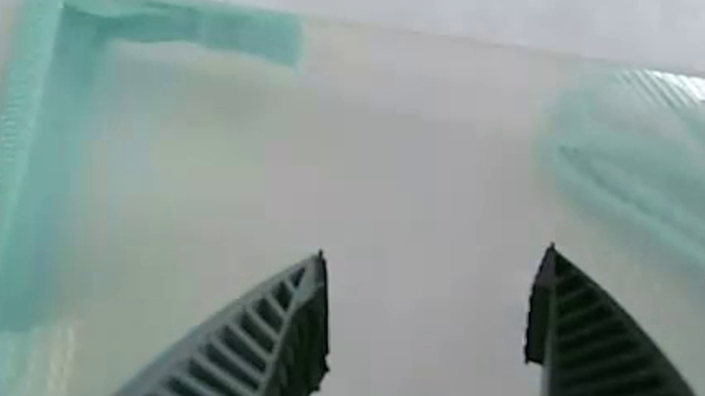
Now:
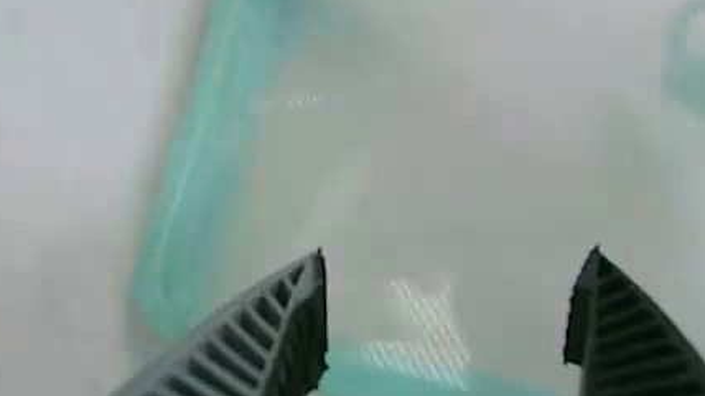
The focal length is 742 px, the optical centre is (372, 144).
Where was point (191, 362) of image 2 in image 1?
on the gripper
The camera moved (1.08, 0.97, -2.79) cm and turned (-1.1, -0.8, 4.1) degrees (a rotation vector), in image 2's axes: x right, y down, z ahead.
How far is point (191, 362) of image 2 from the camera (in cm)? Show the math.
In image 1: it moves with the camera, so can't triangulate
Depth ≈ 10.1 cm
